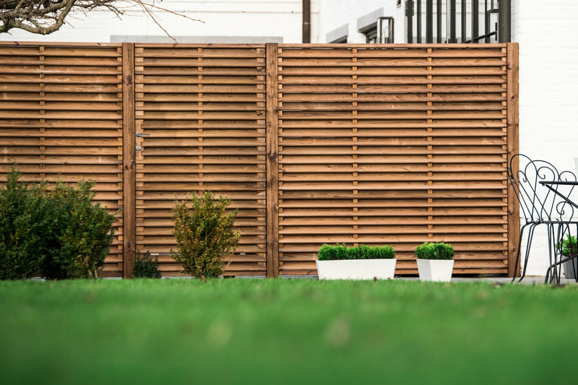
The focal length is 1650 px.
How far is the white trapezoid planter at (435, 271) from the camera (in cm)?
1514.1
